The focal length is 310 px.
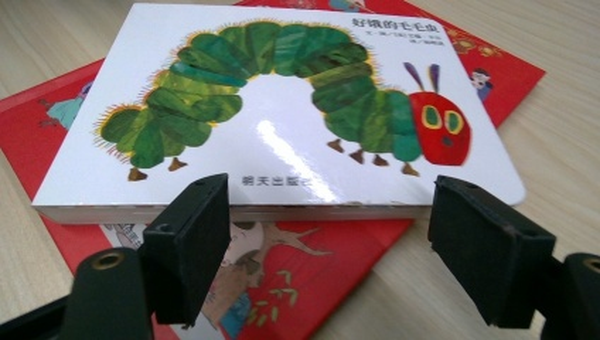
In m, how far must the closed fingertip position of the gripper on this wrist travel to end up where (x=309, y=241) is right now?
0.021

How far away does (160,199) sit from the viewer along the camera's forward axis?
4.16 inches

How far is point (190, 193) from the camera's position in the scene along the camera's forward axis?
76 millimetres

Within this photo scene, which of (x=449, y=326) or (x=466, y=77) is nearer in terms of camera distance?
(x=449, y=326)

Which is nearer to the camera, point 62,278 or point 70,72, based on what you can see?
point 62,278

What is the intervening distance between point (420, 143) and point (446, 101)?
33mm

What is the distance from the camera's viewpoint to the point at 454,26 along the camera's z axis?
0.203 meters

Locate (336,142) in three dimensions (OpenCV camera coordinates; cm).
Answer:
(1.5, -1.1, 12.6)

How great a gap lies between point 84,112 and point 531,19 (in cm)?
30.2

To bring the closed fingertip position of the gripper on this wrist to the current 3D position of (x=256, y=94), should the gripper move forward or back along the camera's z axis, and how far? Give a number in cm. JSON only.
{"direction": "forward", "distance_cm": 2.5}

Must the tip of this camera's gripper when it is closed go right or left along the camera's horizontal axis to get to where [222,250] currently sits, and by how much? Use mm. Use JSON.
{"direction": "left", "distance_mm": 30}

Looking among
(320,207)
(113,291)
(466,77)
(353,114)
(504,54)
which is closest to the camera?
(113,291)

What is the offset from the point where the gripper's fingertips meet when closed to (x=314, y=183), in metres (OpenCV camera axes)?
(-0.003, -0.002, 0.002)

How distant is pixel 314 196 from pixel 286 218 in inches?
0.60

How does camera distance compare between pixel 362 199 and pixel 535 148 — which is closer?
pixel 362 199

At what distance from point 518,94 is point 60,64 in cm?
26.3

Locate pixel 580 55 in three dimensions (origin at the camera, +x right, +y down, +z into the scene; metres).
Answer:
(0.193, -0.078, 0.211)

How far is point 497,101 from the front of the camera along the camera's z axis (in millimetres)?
165

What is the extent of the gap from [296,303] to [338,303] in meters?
0.015

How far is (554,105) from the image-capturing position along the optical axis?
0.181 metres

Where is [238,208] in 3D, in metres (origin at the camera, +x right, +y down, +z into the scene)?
(-0.022, 0.014, 0.110)

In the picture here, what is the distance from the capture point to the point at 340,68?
0.498 ft

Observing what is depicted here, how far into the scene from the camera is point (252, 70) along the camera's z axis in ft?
0.479

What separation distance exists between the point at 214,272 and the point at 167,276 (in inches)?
0.74

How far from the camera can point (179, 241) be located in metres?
0.058

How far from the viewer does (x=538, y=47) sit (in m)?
0.214

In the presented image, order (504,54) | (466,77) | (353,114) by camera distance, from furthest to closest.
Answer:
(504,54), (466,77), (353,114)
